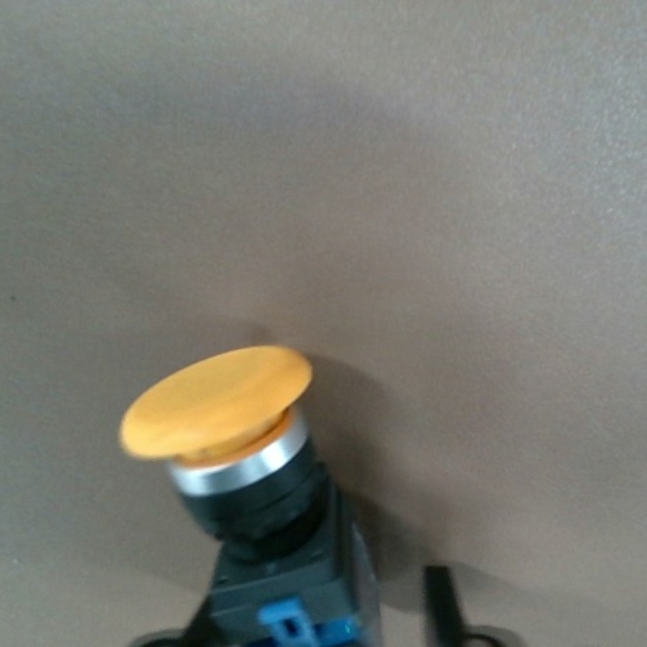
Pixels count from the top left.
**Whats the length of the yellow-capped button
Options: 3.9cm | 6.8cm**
3.9cm

